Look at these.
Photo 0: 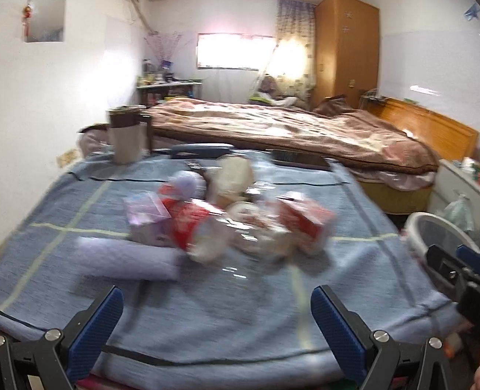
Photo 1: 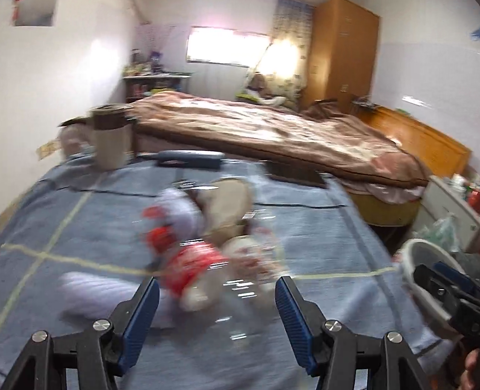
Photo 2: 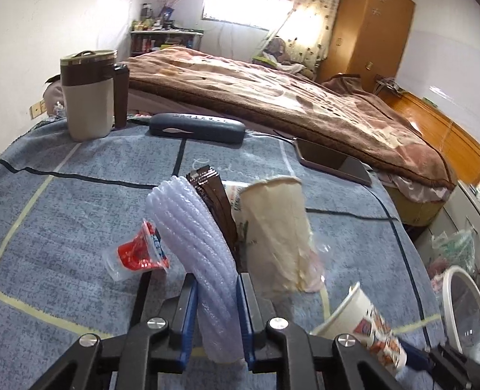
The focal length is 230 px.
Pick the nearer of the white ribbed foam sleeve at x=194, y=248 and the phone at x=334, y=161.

the white ribbed foam sleeve

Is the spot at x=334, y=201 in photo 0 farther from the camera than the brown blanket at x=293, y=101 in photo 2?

no

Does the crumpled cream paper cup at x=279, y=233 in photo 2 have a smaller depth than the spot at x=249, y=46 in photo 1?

yes

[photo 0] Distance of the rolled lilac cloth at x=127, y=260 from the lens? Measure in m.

0.183 metres

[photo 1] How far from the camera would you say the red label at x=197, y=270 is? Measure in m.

0.174 metres

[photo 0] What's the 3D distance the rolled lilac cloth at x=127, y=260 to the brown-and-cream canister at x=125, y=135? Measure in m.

0.355 metres

